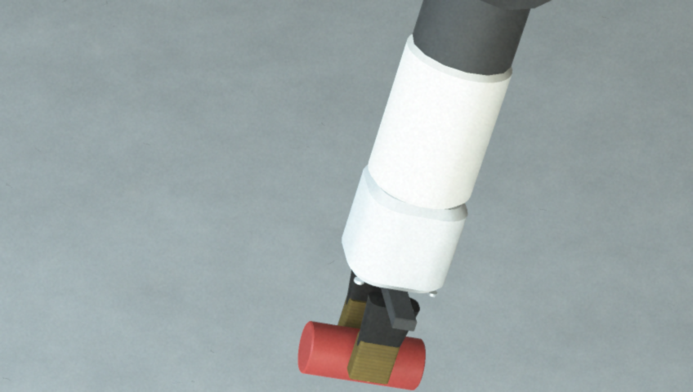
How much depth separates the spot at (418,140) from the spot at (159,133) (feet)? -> It's 2.2 feet deeper.
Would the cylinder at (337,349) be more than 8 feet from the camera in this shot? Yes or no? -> No
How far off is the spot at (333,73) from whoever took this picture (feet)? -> Close to 6.2 feet.
